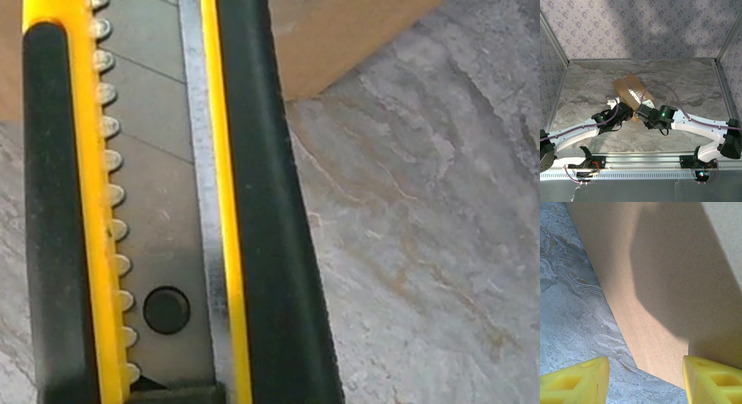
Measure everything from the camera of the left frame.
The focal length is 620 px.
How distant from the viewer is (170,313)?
2.84 inches

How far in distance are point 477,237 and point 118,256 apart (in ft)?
0.75

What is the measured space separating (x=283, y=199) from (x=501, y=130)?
0.23m

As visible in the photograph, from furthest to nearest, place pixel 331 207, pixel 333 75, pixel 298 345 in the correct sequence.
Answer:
1. pixel 331 207
2. pixel 333 75
3. pixel 298 345

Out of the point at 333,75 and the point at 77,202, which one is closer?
the point at 77,202

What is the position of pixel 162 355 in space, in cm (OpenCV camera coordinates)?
(-1.3, 1.8, 7.2)

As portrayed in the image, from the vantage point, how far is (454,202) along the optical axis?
0.898ft

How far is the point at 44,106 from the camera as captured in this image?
72 mm

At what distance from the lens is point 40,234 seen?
0.229 ft

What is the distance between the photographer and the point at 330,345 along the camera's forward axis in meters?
0.07

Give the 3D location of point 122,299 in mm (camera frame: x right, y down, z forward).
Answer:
(-18, 12, 72)

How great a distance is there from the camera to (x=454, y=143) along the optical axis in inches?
10.85

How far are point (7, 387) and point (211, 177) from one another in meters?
0.19

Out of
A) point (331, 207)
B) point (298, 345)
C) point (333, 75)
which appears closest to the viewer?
point (298, 345)

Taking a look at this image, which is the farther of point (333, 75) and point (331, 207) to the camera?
point (331, 207)

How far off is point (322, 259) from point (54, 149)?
0.20 meters

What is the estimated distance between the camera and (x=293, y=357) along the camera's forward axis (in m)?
0.07

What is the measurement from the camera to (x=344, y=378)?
25.7 cm

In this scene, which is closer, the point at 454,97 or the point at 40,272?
the point at 40,272

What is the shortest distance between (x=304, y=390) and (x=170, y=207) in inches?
1.04

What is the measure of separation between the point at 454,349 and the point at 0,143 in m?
0.20

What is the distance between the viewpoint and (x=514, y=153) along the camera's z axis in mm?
282

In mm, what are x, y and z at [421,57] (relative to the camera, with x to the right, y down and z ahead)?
(64, -61, 274)
